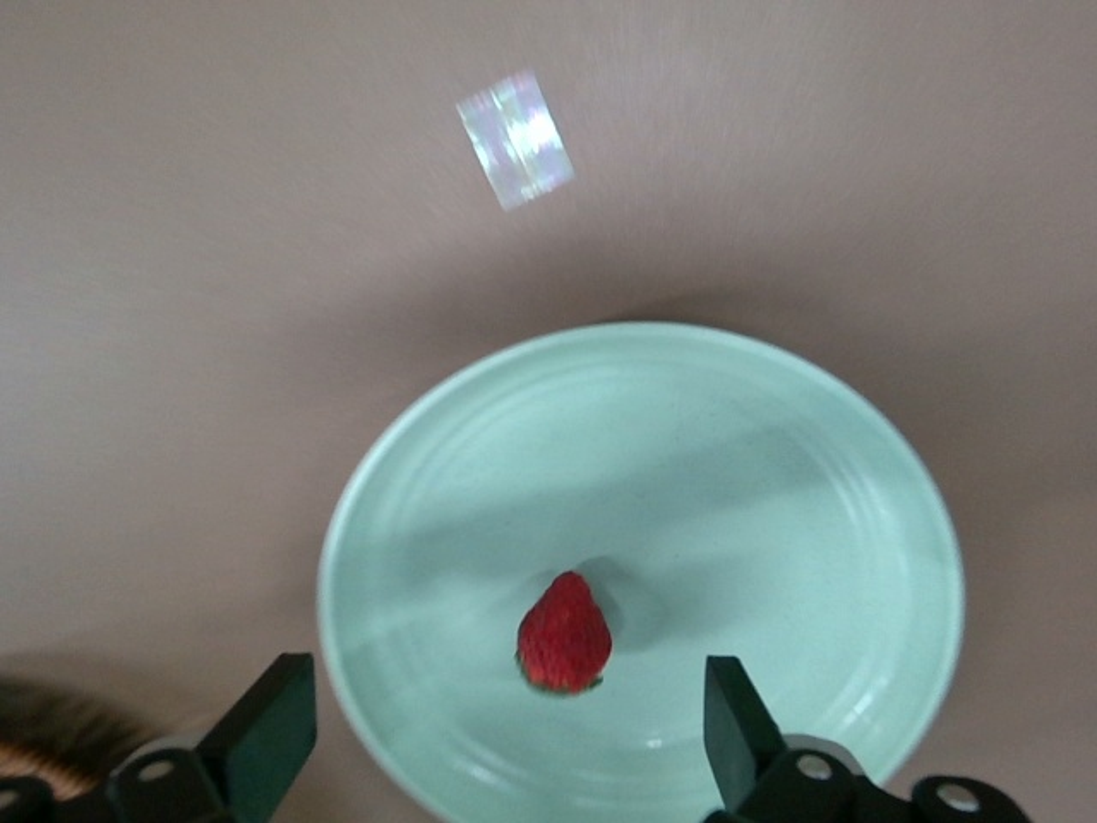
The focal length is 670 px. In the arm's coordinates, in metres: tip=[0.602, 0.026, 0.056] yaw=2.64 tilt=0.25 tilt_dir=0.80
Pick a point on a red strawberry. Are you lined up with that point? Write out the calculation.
Red strawberry: pixel (566, 643)
Going straight down, the gripper lands at: (533, 551)
Offset right in the picture ≈ 0.012 m
Offset up in the picture ≈ -0.018 m
Picture right, in the arm's axes = (cos(yaw), sin(yaw)) = (cos(2.64), sin(2.64)) = (-0.877, 0.481)
Picture up, in the arm's axes = (-sin(yaw), cos(yaw)) = (-0.481, -0.877)
Move = offset right × picture right + offset up × picture up = 0.012 × (-0.877, 0.481) + (-0.018) × (-0.481, -0.877) = (-0.002, 0.022) m
Goal = tip + move = (0.602, 0.026) + (-0.002, 0.022) = (0.600, 0.048) m
Length of the move = √((-0.002)² + 0.022²) = 0.022 m
Lined up (within 0.02 m)? 0.022 ≥ 0.02, so no
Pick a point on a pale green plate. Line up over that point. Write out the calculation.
Pale green plate: pixel (744, 513)
Going straight down, the gripper lands at: (533, 551)
Offset right in the picture ≈ 0.068 m
Offset up in the picture ≈ 0.015 m
Picture right, in the arm's axes = (cos(yaw), sin(yaw)) = (cos(2.64), sin(2.64)) = (-0.877, 0.481)
Picture up, in the arm's axes = (-sin(yaw), cos(yaw)) = (-0.481, -0.877)
Move = offset right × picture right + offset up × picture up = 0.068 × (-0.877, 0.481) + 0.015 × (-0.481, -0.877) = (-0.067, 0.020) m
Goal = tip + move = (0.602, 0.026) + (-0.067, 0.020) = (0.535, 0.046) m
Length of the move = √((-0.067)² + 0.020²) = 0.070 m
Lined up before the move (within 0.02 m)? 0.070 ≥ 0.02, so no
